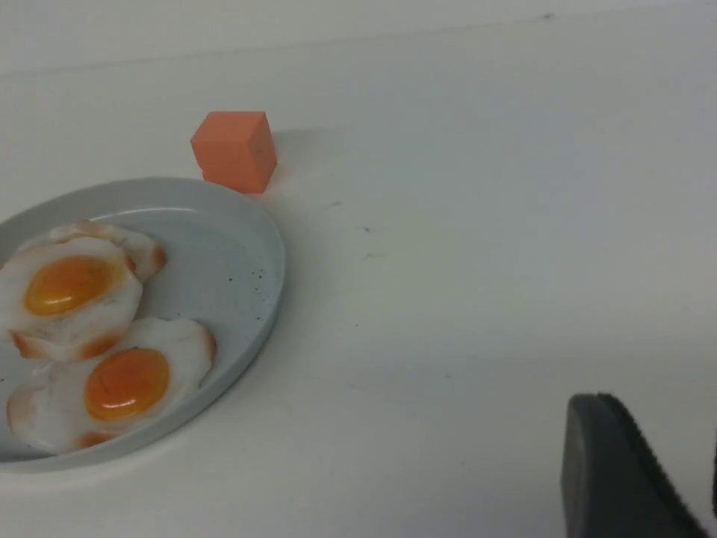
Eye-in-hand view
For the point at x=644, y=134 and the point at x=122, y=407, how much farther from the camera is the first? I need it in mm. 109 mm
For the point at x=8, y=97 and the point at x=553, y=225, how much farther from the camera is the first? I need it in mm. 186 mm
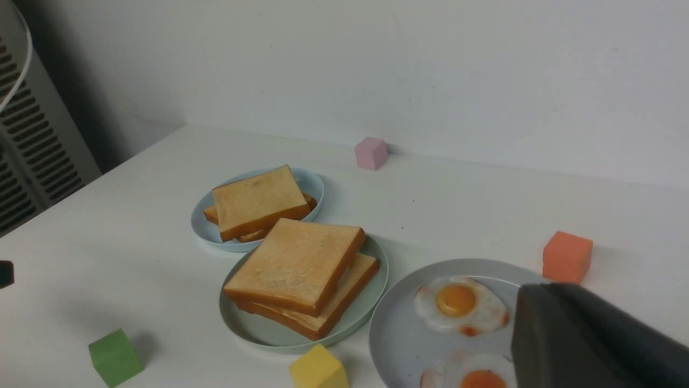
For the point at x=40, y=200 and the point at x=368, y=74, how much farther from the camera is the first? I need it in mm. 314 mm
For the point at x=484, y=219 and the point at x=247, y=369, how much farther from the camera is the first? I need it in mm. 119 mm
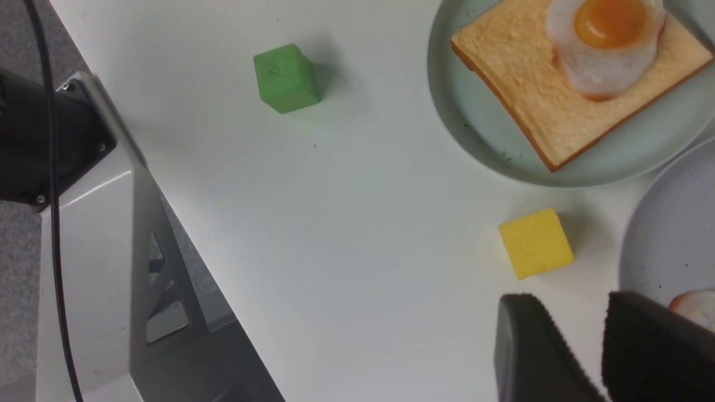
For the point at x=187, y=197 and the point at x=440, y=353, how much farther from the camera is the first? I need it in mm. 74 mm
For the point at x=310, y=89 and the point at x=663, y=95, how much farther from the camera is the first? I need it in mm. 61 mm
